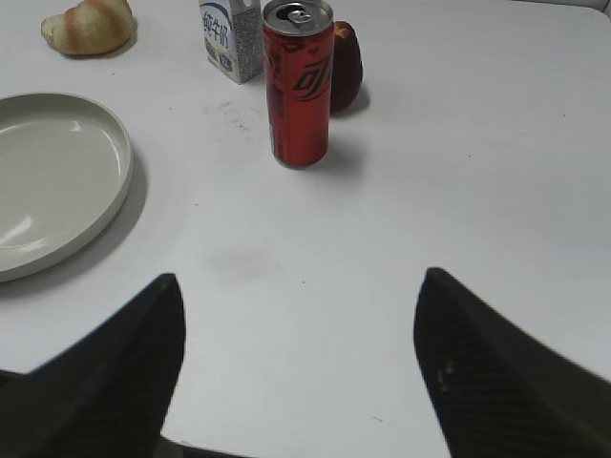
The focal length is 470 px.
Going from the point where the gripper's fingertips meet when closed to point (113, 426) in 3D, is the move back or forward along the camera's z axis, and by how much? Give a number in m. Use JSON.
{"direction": "back", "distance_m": 0.044}

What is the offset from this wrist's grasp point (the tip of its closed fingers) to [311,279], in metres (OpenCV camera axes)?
(0.004, 0.028, 0.250)

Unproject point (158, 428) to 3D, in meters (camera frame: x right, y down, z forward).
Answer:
(-0.032, 0.047, 0.102)

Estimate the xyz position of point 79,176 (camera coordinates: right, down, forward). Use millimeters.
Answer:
(-208, -33, 430)

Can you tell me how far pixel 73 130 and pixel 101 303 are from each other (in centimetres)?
19.6

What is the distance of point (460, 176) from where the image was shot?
0.43 m

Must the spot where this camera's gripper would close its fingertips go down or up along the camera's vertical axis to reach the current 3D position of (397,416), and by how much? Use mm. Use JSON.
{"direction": "down", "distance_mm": 109}

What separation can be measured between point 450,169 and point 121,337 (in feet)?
1.30

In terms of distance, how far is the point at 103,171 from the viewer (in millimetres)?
432

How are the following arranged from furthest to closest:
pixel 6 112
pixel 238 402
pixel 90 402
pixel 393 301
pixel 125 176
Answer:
1. pixel 6 112
2. pixel 125 176
3. pixel 393 301
4. pixel 238 402
5. pixel 90 402

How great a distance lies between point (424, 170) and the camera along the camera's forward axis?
0.44 metres

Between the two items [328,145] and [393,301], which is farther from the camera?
[328,145]

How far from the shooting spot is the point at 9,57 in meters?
0.56

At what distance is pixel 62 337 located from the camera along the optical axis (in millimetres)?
346

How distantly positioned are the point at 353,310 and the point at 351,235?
0.227 ft

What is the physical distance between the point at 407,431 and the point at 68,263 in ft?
0.94

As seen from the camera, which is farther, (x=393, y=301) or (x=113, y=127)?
(x=113, y=127)

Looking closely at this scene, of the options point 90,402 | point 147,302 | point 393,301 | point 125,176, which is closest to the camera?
point 90,402

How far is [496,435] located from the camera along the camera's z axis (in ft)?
0.27

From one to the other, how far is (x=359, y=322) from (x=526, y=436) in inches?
11.10

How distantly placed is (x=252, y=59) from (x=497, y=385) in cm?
47.7

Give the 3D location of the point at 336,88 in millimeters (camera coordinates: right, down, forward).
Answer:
(28, -121, 460)

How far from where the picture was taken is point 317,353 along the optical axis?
335 mm

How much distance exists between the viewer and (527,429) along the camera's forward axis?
7.1cm

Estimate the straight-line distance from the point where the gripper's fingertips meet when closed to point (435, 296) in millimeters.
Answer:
34

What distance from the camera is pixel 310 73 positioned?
0.36m

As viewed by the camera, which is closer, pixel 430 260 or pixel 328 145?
pixel 430 260
